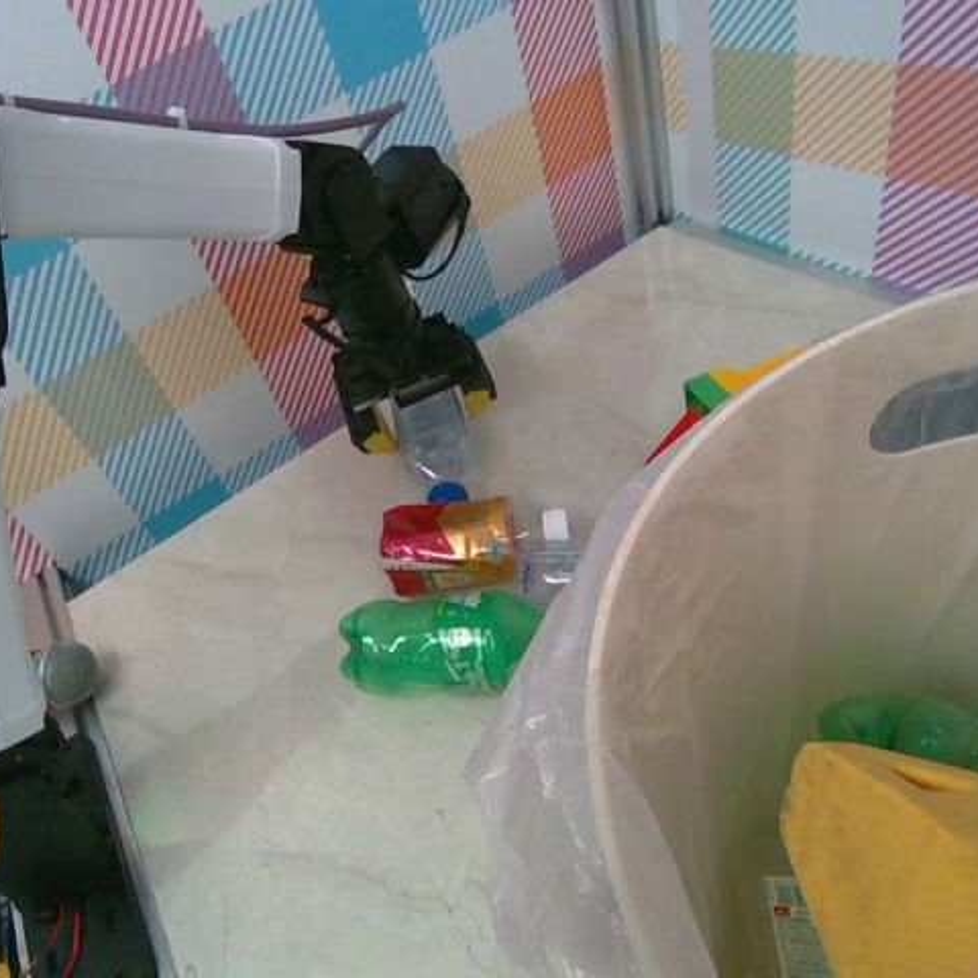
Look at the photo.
the bin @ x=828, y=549 lateral position vs fingertips (millimetres; positive means right):
+146
fingertip-to-green bottle @ x=467, y=640 distance (millimetres):
398
depth of the bin (millimetres):
259
